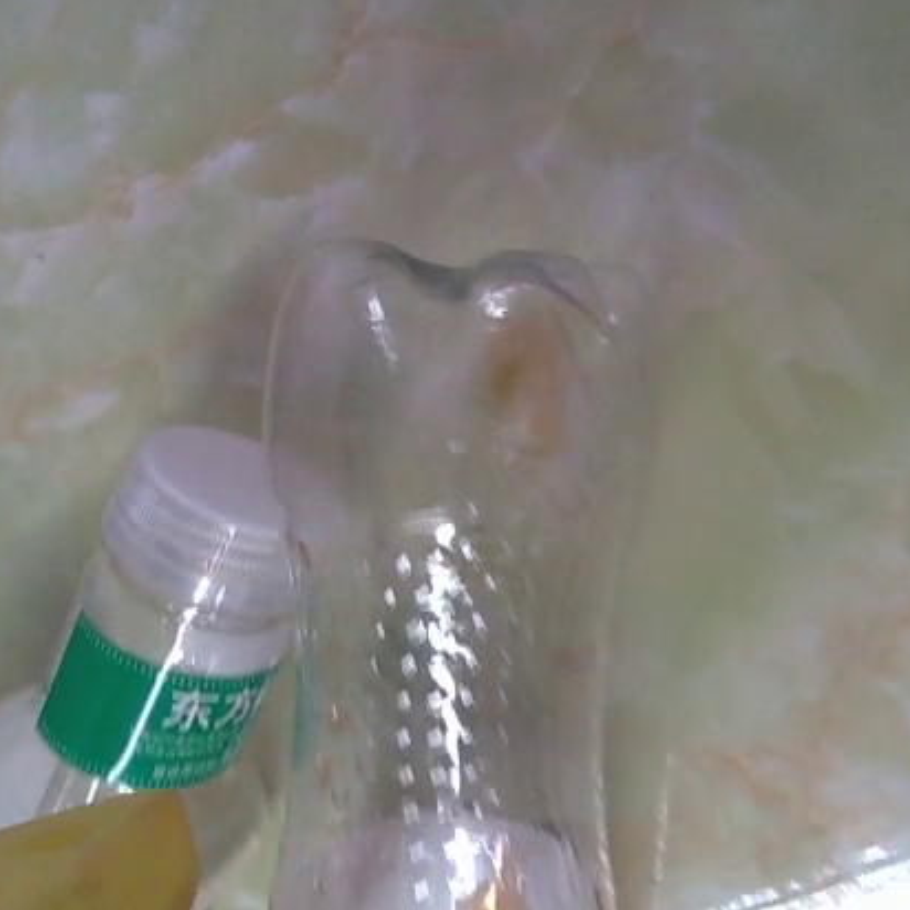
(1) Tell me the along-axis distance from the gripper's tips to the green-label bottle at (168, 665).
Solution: Projected onto the approach axis, the distance from the fingertips to the green-label bottle at (168, 665) comes to 55 millimeters.
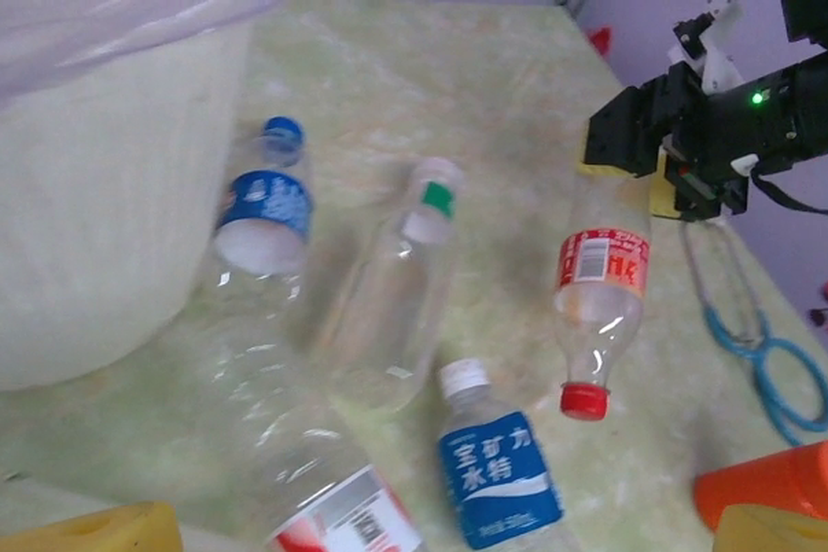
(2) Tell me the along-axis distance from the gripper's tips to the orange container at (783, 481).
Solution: Projected onto the approach axis, the distance from the fingertips to the orange container at (783, 481) comes to 204 millimeters.
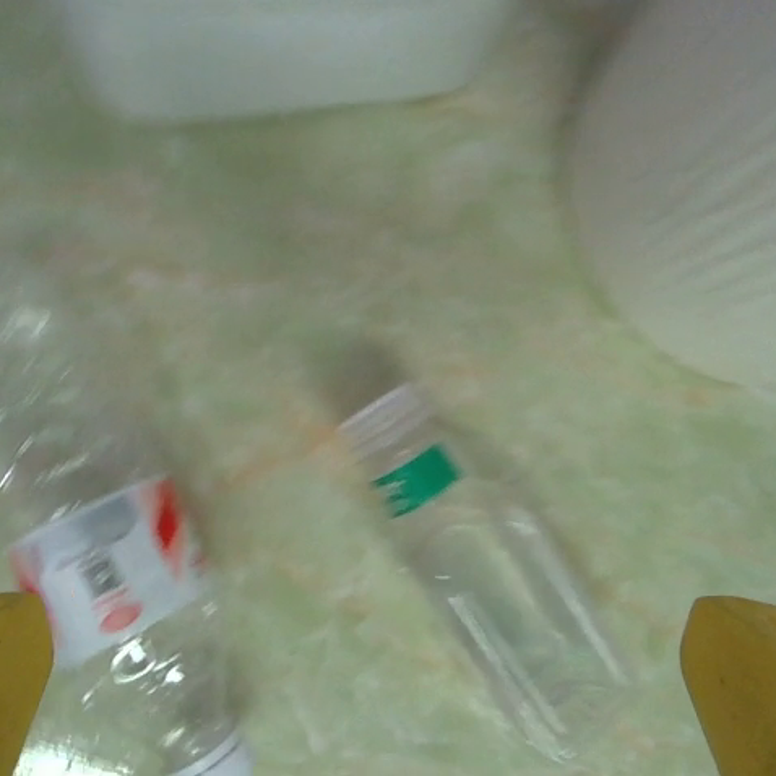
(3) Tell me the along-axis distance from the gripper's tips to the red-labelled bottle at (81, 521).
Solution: Projected onto the approach axis, the distance from the fingertips to the red-labelled bottle at (81, 521) comes to 105 millimeters.
